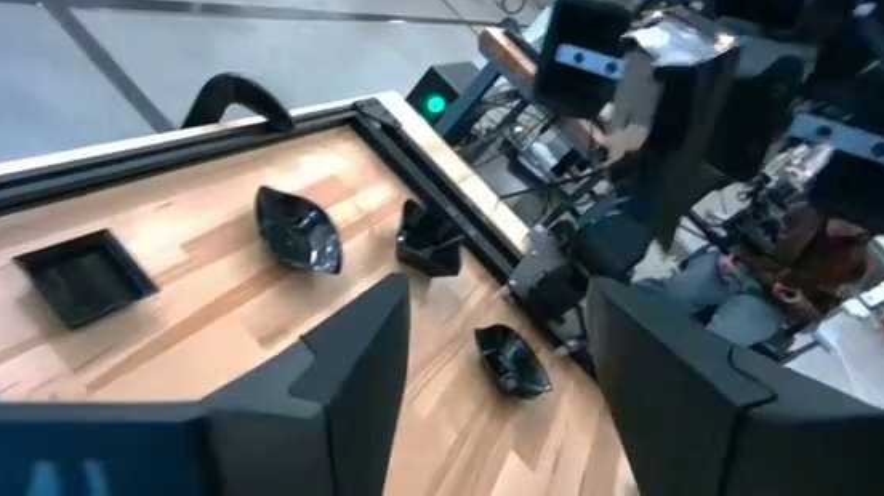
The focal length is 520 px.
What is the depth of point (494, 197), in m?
0.84
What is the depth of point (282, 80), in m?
2.30
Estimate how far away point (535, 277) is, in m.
0.70
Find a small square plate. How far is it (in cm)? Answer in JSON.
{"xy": [90, 279], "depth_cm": 35.4}
